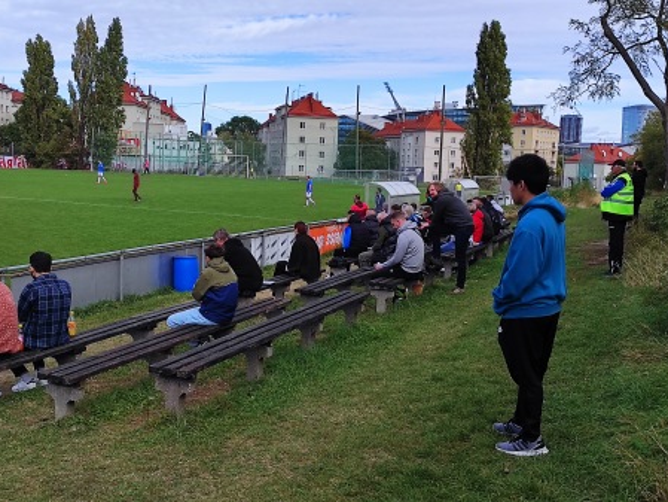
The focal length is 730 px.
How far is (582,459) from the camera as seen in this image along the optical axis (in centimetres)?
398

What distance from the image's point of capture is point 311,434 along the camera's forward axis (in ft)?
16.0

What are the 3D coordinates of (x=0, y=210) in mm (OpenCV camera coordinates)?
(-11192, -1349, 24183)

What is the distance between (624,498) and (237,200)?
30.7m

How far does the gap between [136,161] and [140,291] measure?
2653 inches

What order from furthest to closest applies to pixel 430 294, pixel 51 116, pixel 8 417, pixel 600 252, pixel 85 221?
pixel 51 116 → pixel 85 221 → pixel 600 252 → pixel 430 294 → pixel 8 417

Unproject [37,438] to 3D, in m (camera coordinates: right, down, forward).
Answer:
(-2.09, 1.32, 5.09)

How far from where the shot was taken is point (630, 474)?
353cm

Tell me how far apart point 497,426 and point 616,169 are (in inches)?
285

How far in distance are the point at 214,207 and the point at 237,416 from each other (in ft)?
78.3

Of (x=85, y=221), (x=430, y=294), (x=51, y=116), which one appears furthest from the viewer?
(x=51, y=116)

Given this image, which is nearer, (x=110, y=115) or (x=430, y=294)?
(x=430, y=294)

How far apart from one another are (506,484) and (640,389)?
1.48m

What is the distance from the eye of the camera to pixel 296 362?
678 centimetres

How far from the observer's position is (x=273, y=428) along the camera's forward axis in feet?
16.4

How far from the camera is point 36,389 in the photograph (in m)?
6.42

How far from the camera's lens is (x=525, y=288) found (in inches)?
162

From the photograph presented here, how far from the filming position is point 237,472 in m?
4.25

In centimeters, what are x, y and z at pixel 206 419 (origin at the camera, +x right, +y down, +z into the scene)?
(-93, 122, 523)

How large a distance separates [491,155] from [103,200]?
3284 cm

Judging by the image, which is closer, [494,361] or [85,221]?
[494,361]

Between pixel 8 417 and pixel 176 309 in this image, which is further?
pixel 176 309

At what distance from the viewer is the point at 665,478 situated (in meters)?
3.32
